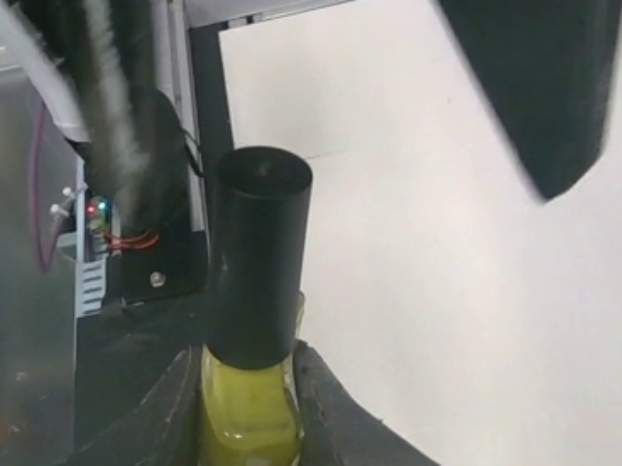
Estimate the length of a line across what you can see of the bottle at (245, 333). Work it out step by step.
True size ≈ 1.5 cm
Opposite edges: (207, 332), (294, 336)
Apparent size = sqrt((294 - 207)^2 + (336 - 332)^2) = 87 px
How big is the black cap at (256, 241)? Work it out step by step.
True size ≈ 3.8 cm
Opposite edges: (243, 368), (267, 147)
Apparent size = sqrt((267 - 243)^2 + (368 - 147)^2) = 222 px
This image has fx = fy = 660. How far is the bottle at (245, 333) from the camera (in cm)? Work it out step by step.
Distance from the camera = focal length * true size / apparent size = 660 * 1.5 / 87 = 11.4 cm
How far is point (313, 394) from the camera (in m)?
0.11
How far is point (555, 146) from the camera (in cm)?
11.7
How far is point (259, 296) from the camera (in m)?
0.11
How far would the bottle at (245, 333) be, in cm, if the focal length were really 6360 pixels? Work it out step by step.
Distance from the camera = focal length * true size / apparent size = 6360 * 1.5 / 87 = 109.7 cm
